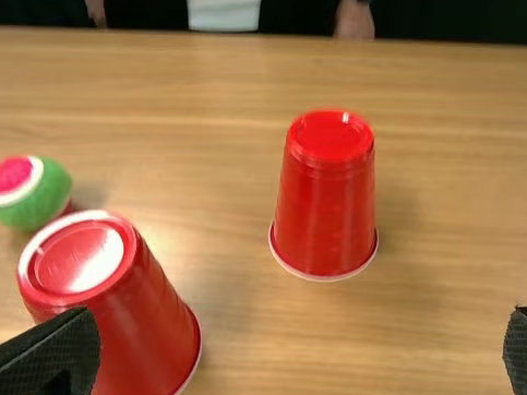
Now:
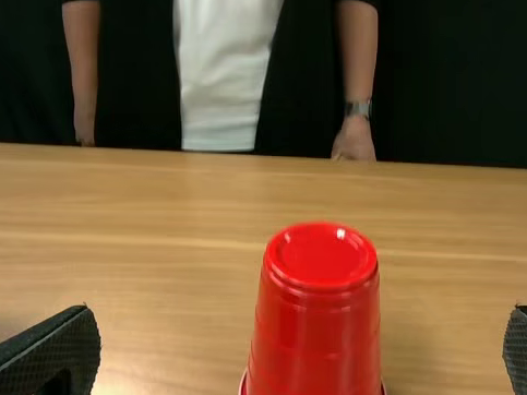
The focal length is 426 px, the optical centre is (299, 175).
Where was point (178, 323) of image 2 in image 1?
[215, 187]
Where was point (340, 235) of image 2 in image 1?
[345, 119]
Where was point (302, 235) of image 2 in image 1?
[315, 120]
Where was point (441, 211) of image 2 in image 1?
[437, 88]
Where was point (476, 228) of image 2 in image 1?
[466, 105]
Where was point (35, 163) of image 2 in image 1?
[60, 48]
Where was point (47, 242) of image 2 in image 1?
[93, 124]
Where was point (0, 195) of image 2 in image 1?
[39, 81]
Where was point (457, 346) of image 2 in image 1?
[436, 202]
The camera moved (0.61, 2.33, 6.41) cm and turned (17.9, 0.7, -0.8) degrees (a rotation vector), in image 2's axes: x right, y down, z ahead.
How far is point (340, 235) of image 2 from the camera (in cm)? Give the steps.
Match in image 1: (345, 119)
Lens distortion: small
Without the rotation = (345, 119) rotated by (-17.9, -0.7, 0.8) degrees = (340, 254)
Parallax in y = 254 - 235 = 19 px
Pixels from centre = 254 - 175 = 79 px
Depth = (focal length × move down - pixels from centre × move ahead) / parallax = (426 × 2.33 - 79 × 6.41) / 19 = (992.58 - 506.39) / 19 = 486.19 / 19 = 25.6 cm
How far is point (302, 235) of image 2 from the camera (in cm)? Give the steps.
Match in image 1: (315, 120)
Lens distortion: small
Without the rotation = (315, 120) rotated by (-17.9, -0.7, 0.8) degrees = (310, 254)
Parallax in y = 254 - 235 = 19 px
Pixels from centre = 254 - 175 = 79 px
Depth = (focal length × move down - pixels from centre × move ahead) / parallax = (426 × 2.33 - 79 × 6.41) / 19 = (992.58 - 506.39) / 19 = 486.19 / 19 = 25.6 cm
